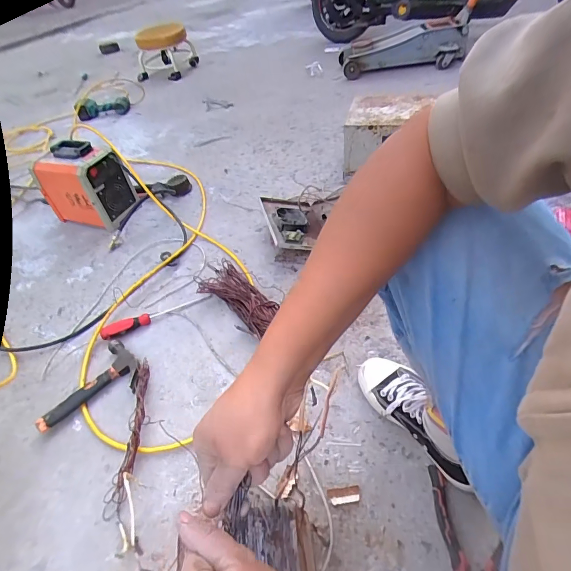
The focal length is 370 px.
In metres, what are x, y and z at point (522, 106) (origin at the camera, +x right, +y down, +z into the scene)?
(0.130, -0.098, 0.204)

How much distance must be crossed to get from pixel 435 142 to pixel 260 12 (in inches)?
94.02

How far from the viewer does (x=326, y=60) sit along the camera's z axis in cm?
195.4

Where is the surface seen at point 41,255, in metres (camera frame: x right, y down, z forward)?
(-0.676, -0.082, 1.031)

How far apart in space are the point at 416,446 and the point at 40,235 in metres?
1.140

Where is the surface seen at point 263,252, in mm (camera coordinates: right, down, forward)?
(-58, -87, 972)

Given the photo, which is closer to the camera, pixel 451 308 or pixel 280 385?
pixel 280 385

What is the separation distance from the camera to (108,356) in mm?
767

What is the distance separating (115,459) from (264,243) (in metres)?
0.599

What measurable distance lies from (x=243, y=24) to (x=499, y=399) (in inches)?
96.71

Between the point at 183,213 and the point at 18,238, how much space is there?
19.09 inches

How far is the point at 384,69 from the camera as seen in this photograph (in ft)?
5.457

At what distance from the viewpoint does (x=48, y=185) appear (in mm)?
1030

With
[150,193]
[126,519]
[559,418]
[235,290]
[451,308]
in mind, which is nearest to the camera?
[559,418]

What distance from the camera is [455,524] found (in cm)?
51.6

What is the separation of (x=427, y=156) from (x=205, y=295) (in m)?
0.658

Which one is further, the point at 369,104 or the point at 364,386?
the point at 369,104

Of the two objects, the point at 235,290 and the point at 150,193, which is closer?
the point at 235,290

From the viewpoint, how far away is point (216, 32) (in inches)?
87.09

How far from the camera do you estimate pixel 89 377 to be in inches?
29.24

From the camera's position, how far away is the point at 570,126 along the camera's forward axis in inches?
7.27

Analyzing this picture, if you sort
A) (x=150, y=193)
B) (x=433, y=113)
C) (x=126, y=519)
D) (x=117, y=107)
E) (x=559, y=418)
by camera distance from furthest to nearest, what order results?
(x=117, y=107), (x=150, y=193), (x=126, y=519), (x=433, y=113), (x=559, y=418)

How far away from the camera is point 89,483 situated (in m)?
0.613
